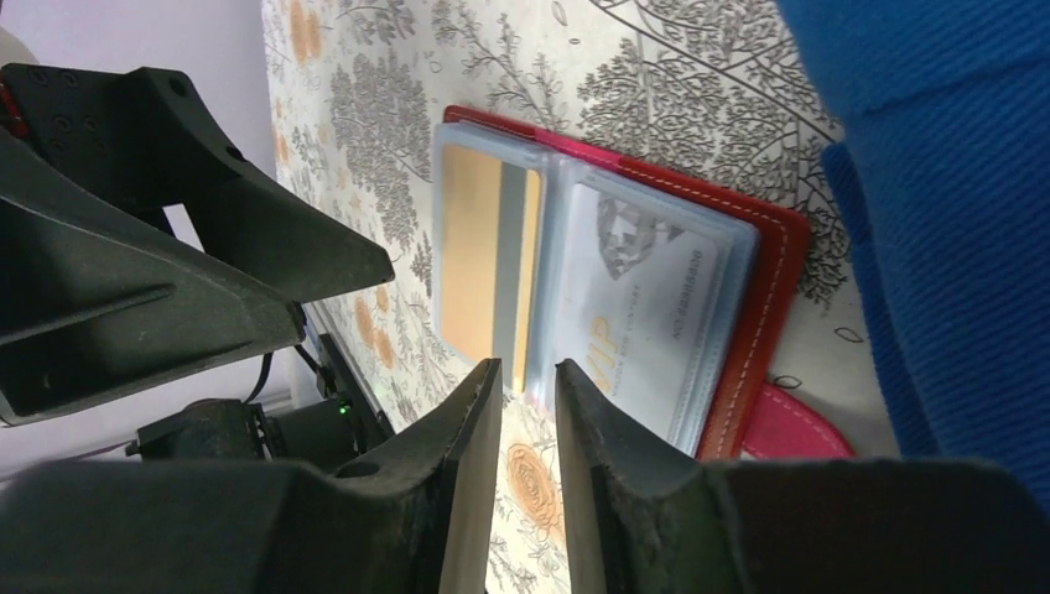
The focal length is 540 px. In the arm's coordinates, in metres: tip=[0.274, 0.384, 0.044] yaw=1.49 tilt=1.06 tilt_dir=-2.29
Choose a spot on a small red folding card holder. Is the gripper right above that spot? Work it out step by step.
Small red folding card holder: pixel (781, 225)
Spot straight below the gripper: (596, 347)
Error right in the picture ~ 0.049 m
Error up in the picture ~ 0.044 m
Picture right, in the arm's axes = (cos(yaw), sin(yaw)) = (cos(1.49), sin(1.49)) = (0.081, 0.997)
Picture up, in the arm's axes = (-sin(yaw), cos(yaw)) = (-0.997, 0.081)
Move = error right * picture right + error up * picture up = 0.049 * (0.081, 0.997) + 0.044 * (-0.997, 0.081) = (-0.040, 0.052) m
Goal = tip + move = (0.274, 0.384) + (-0.040, 0.052) = (0.234, 0.436) m
Length of the move = sqrt((-0.040)**2 + 0.052**2) = 0.066 m
Lined up (within 0.02 m)? 0.066 >= 0.02, so no
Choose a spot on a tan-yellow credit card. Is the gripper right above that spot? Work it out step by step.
Tan-yellow credit card: pixel (490, 188)
Spot straight below the gripper: (596, 347)
Error right in the picture ~ -0.053 m
Error up in the picture ~ 0.043 m
Picture right, in the arm's axes = (cos(yaw), sin(yaw)) = (cos(1.49), sin(1.49)) = (0.081, 0.997)
Picture up, in the arm's axes = (-sin(yaw), cos(yaw)) = (-0.997, 0.081)
Move = error right * picture right + error up * picture up = -0.053 * (0.081, 0.997) + 0.043 * (-0.997, 0.081) = (-0.047, -0.049) m
Goal = tip + move = (0.274, 0.384) + (-0.047, -0.049) = (0.227, 0.335) m
Length of the move = sqrt((-0.047)**2 + (-0.049)**2) = 0.068 m
Lined up (within 0.02 m)? 0.068 >= 0.02, so no
